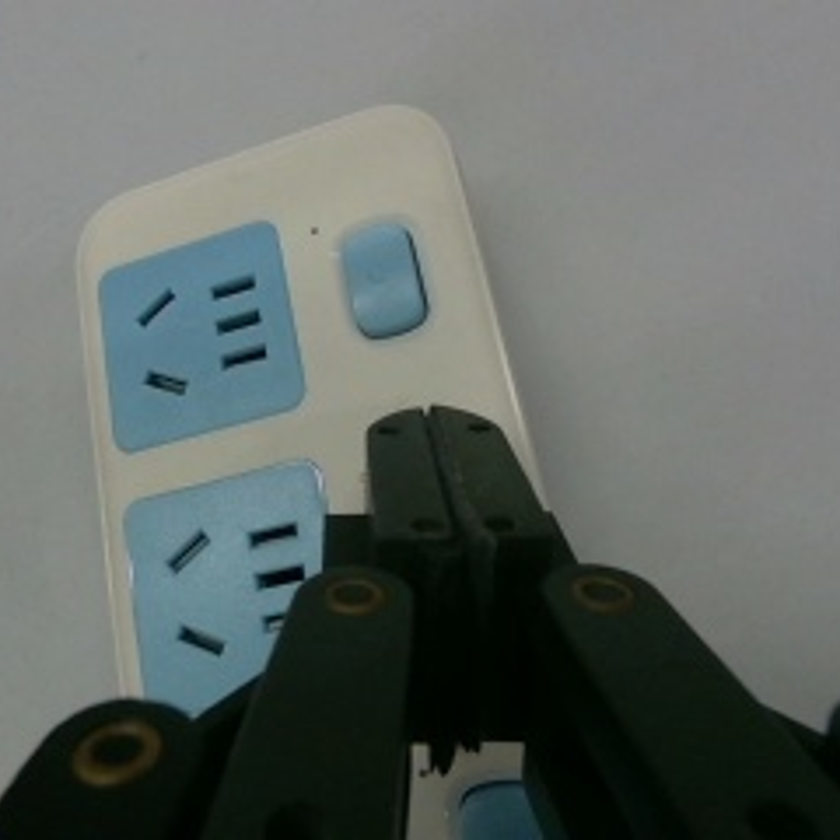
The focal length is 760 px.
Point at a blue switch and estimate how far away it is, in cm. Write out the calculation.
Pixel: (386, 285)
Opposite edges: (344, 289), (419, 270)
Apparent size = sqrt((419 - 344)**2 + (289 - 270)**2) = 77 px
Physical size ~ 1.2 cm
Distance = focal length * physical size / apparent size = 760 * 1.2 / 77 = 11.8 cm
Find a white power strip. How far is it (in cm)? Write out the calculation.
Pixel: (295, 400)
Opposite edges: (97, 458), (503, 352)
Apparent size = sqrt((503 - 97)**2 + (458 - 352)**2) = 420 px
Physical size ~ 6.8 cm
Distance = focal length * physical size / apparent size = 760 * 6.8 / 420 = 12.3 cm
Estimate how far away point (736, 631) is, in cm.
12.3
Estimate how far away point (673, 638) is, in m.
0.064
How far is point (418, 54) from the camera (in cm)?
16.0
